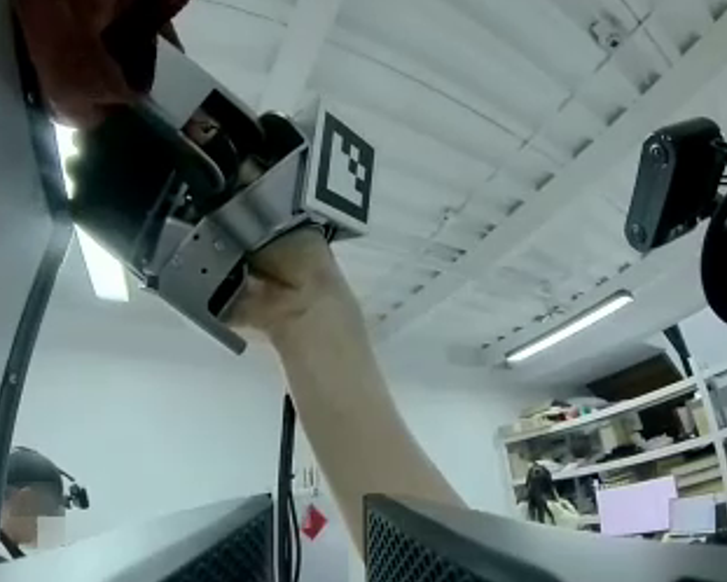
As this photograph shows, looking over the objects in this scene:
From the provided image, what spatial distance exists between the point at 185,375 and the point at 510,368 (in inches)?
138.99

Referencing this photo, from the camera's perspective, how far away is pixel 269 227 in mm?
182

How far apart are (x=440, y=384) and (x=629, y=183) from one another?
7.357 ft

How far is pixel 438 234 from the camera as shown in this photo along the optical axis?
211.0 centimetres

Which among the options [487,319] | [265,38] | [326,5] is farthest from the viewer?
[487,319]

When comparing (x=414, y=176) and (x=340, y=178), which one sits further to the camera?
(x=414, y=176)

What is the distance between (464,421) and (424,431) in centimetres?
56.1

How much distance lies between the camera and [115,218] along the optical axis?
0.527 ft

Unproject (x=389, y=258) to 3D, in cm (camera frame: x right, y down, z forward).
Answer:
(16.5, -21.1, 227.1)

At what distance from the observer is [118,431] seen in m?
1.778

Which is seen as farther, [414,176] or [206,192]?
[414,176]

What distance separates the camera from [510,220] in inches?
78.42

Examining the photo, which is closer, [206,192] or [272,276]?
[206,192]

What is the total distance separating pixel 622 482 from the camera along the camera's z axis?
224.5 centimetres

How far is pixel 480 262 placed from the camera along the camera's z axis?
217.8 centimetres

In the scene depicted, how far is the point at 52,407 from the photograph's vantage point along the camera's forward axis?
1.611 metres

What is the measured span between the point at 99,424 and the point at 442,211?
2.422 metres

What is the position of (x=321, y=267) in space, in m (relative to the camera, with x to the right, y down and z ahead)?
(-0.025, -0.014, 0.212)

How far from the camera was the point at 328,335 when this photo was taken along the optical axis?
0.700ft

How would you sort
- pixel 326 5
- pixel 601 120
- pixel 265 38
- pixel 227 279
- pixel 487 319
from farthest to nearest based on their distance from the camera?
pixel 487 319 → pixel 601 120 → pixel 265 38 → pixel 326 5 → pixel 227 279

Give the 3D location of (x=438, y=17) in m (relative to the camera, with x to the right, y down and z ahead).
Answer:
(0.277, -0.942, 1.060)

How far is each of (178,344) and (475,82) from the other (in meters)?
2.365

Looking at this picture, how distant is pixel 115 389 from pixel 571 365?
14.803 ft
